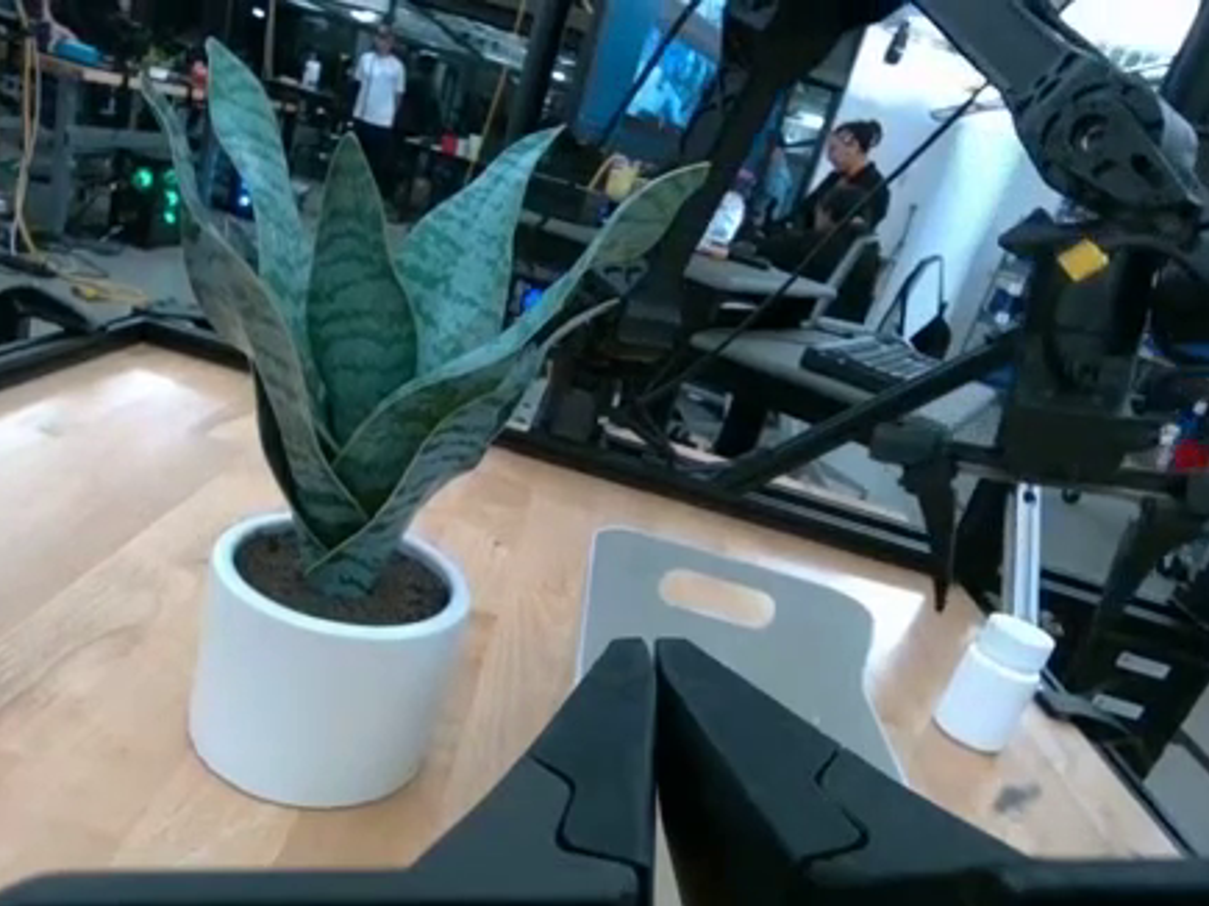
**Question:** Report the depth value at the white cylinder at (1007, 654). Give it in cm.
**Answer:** The camera is 48.4 cm from the white cylinder at (1007, 654).

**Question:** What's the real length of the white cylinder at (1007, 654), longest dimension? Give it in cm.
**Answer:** Somewhere around 7.7 cm.

